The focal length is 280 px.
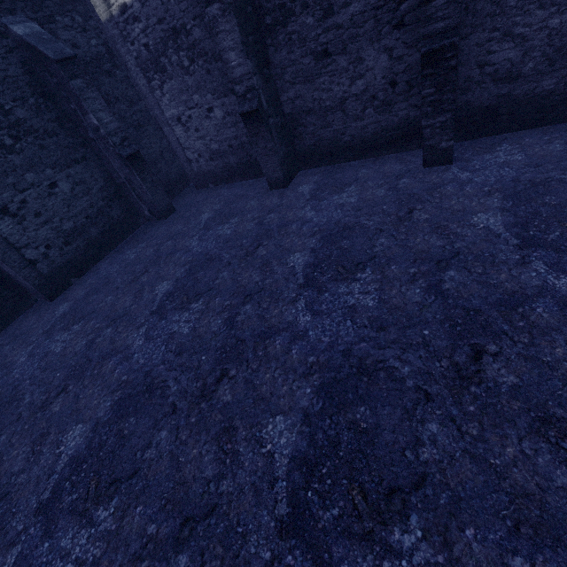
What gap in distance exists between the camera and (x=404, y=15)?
232 inches

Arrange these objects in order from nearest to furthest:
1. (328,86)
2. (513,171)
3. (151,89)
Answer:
(513,171)
(328,86)
(151,89)

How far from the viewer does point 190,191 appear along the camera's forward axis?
38.2ft

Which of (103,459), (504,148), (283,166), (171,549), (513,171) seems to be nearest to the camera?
(171,549)

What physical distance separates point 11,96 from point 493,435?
468 inches

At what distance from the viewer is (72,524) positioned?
132 inches

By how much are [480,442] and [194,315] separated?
15.3ft

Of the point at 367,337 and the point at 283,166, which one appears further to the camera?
the point at 283,166

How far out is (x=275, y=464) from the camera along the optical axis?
3.10 meters

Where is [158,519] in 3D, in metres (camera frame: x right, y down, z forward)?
(-1.37, 2.57, 3.09)

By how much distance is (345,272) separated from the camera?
4.98m

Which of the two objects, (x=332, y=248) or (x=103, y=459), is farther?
(x=332, y=248)

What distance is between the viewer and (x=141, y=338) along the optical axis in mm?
5535

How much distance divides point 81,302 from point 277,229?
5.60 meters

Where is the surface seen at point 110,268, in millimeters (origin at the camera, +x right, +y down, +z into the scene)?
(-5231, -442, 8562)

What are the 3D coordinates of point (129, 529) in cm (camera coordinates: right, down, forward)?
(-169, 270, 311)

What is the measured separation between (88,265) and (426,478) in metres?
10.2

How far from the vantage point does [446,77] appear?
541cm

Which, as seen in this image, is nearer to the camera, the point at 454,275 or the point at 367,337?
the point at 367,337

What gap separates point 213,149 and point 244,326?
25.1ft

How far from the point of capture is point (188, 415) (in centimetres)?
392

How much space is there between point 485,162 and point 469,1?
2.99 m

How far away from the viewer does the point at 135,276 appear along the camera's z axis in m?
7.59
